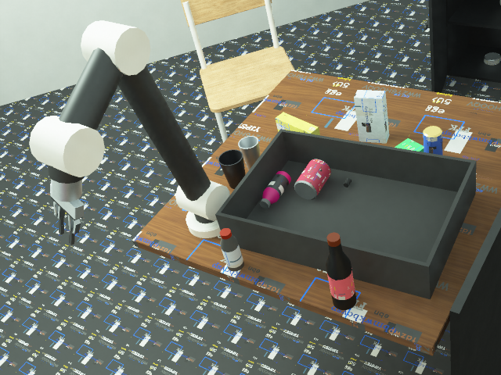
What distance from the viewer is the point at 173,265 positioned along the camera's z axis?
9.865 ft

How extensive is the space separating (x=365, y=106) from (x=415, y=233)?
1.493 ft

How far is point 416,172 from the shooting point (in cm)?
191.2

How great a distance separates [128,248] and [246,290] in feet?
2.205

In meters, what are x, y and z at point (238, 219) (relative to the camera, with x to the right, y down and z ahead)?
(-0.033, 0.086, 1.813)

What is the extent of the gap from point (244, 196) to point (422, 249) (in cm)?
52.5

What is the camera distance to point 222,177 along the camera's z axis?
215.5 cm

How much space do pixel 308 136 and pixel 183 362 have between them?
1.101 m

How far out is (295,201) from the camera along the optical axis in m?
1.995

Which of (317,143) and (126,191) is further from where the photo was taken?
(126,191)

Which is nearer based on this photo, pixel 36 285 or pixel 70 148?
pixel 70 148

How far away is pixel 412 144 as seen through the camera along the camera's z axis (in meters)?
2.040

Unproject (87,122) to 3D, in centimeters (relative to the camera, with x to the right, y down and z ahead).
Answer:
(-34.7, -13.9, 142.1)

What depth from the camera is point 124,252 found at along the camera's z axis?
3136 millimetres

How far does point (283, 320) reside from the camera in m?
2.647

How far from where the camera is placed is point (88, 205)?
3.464 m

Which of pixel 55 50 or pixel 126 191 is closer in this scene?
pixel 126 191
